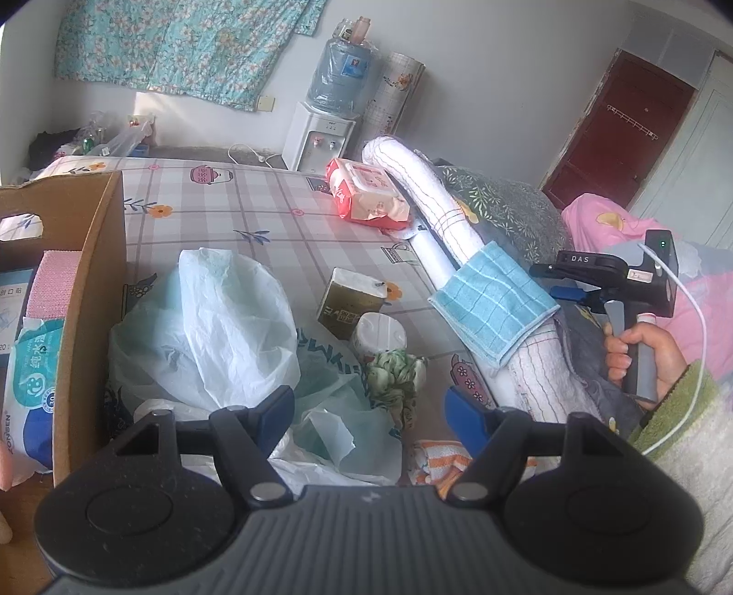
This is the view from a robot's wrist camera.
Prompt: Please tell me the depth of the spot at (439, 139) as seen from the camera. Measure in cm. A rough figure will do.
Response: Approx. 196 centimetres.

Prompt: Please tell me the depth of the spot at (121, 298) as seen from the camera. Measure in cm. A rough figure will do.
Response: Approx. 27 centimetres.

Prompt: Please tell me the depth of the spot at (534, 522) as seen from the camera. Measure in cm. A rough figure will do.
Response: Approx. 5 centimetres.

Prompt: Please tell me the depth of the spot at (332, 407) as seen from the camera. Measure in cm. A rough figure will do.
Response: Approx. 20 centimetres.

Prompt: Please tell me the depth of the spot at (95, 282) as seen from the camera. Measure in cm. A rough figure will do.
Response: Approx. 18 centimetres.

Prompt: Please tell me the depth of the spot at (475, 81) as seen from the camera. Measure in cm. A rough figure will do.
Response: Approx. 170 centimetres.

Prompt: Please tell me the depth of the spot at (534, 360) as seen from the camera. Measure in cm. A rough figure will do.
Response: Approx. 38 centimetres.

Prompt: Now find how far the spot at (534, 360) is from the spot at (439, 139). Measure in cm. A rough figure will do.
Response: Approx. 198 centimetres.

